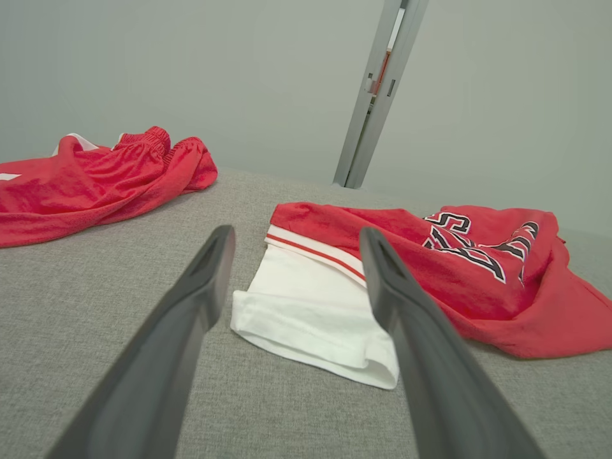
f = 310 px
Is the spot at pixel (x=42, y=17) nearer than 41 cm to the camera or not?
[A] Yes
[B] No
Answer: B
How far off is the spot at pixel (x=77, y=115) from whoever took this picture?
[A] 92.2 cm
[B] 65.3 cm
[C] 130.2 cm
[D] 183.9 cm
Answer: B
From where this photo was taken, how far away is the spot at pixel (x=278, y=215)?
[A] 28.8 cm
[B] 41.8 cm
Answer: A
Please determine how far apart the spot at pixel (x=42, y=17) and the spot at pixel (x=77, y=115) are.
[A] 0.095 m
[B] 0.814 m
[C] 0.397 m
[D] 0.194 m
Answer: D
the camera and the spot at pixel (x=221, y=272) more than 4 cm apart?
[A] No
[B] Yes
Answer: B
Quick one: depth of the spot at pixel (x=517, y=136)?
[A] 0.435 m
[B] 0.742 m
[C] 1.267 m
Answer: B
